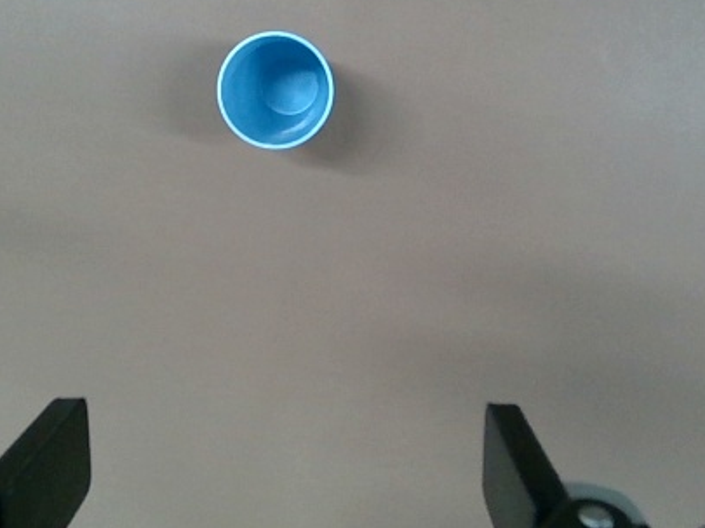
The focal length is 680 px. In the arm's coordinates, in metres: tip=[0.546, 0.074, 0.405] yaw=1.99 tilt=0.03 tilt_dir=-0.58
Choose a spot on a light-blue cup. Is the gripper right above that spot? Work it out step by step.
Light-blue cup: at (275, 89)
Spot straight below the gripper: (333, 177)
Offset right in the image ~ -0.047 m
Offset up in the image ~ 0.074 m
Image right, in the arm's axes = (cos(yaw), sin(yaw)) = (cos(1.99), sin(1.99)) = (-0.407, 0.913)
Image up, in the arm's axes = (-sin(yaw), cos(yaw)) = (-0.913, -0.407)
Move = offset right * image right + offset up * image up = -0.047 * (-0.407, 0.913) + 0.074 * (-0.913, -0.407) = (-0.048, -0.073) m
Target = tip + move = (0.546, 0.074) + (-0.048, -0.073) = (0.498, 0.001) m
Distance to move = sqrt((-0.048)**2 + (-0.073)**2) = 0.087 m
Lined up (within 0.02 m)? 0.087 >= 0.02, so no
